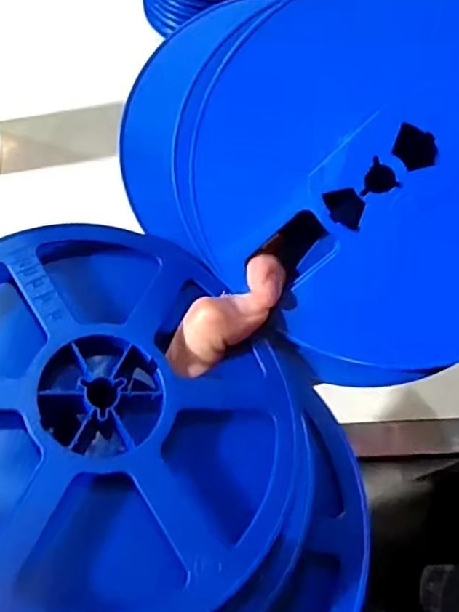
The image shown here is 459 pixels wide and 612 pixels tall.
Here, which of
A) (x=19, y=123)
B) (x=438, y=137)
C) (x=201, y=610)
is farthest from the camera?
(x=19, y=123)

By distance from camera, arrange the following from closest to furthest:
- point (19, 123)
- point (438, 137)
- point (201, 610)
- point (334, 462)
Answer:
point (201, 610), point (438, 137), point (334, 462), point (19, 123)

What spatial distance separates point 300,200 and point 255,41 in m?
0.074

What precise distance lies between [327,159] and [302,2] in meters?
0.068

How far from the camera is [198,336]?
0.265 m

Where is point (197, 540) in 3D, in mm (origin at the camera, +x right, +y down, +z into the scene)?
(-13, 87, 222)

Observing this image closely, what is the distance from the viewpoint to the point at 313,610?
26.4 cm

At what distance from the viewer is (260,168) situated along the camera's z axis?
26.5cm

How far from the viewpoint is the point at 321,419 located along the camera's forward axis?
278mm

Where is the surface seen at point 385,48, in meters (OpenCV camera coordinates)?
(0.064, -0.106, 0.228)

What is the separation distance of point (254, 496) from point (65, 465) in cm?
7.8

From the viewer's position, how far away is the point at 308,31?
0.235m

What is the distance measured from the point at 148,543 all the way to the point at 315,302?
0.129 metres

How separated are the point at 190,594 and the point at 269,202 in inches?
6.49

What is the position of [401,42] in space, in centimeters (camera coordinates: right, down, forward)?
(6.9, -10.7, 22.5)

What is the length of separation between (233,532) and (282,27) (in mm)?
210

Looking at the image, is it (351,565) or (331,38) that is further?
(351,565)

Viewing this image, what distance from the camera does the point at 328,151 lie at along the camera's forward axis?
252mm

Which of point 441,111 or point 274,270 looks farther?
point 274,270

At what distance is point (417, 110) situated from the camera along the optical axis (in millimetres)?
235

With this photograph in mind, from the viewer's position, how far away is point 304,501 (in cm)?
25.2

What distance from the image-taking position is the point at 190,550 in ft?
0.718

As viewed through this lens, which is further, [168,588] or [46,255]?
[46,255]
